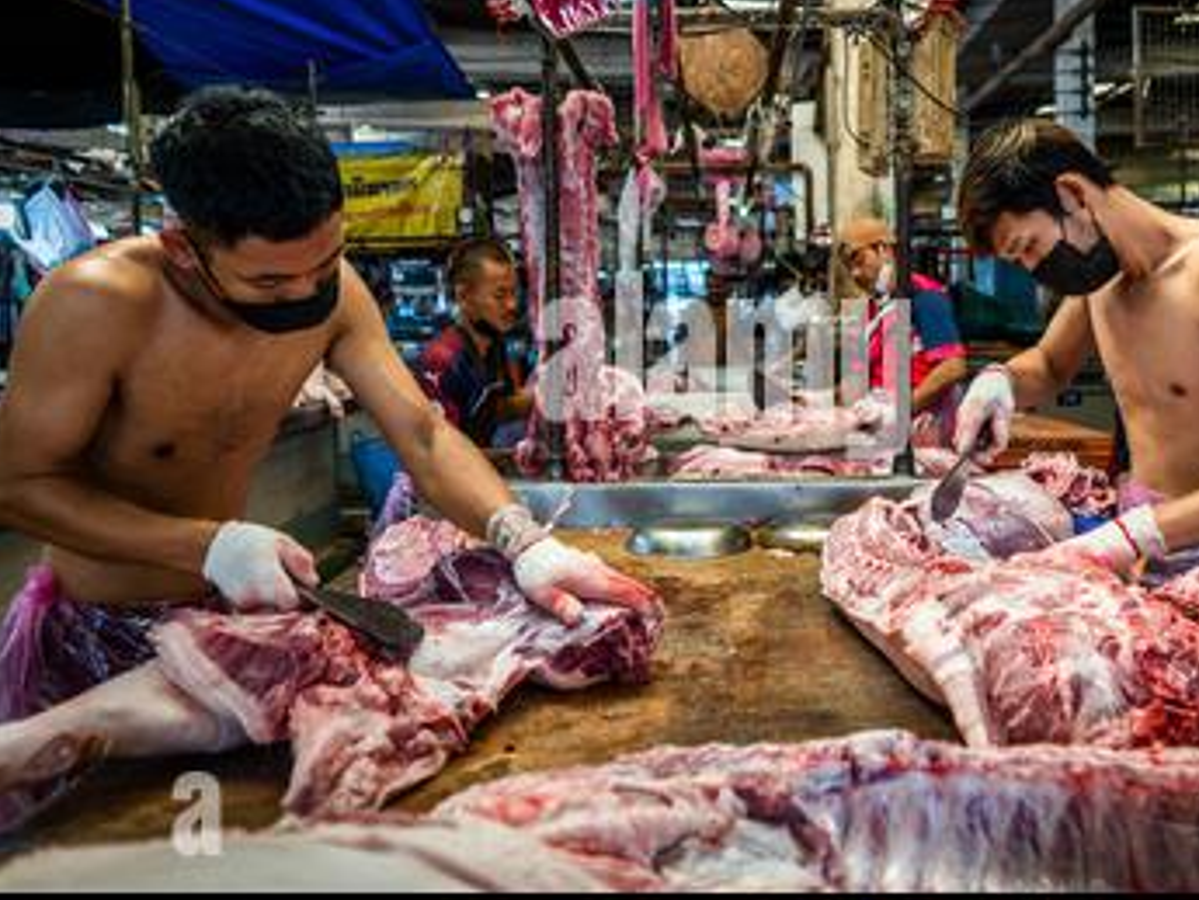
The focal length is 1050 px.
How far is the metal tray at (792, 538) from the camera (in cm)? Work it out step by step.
Opposite edges: (754, 537), (826, 537)
Actual size: about 23.5 cm
Apparent size = 826 - 754 = 72 px
Depth = focal length * actual size / apparent size = 1050 * 23.5 / 72 = 342.7 cm
